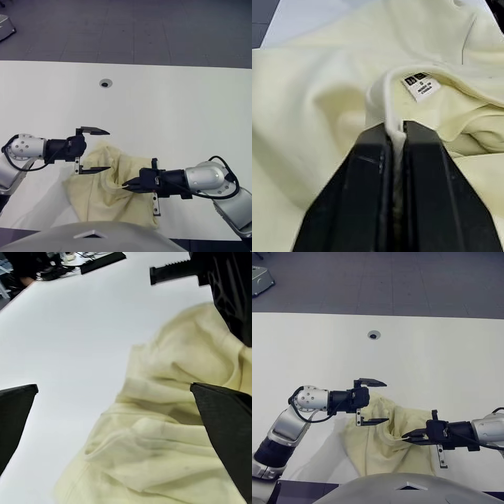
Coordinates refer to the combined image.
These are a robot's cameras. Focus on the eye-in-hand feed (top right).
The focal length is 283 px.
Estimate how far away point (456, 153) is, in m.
0.15
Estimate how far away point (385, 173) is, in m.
0.07
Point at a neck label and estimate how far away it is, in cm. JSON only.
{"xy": [420, 88], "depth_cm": 14.9}
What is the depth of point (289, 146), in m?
0.13
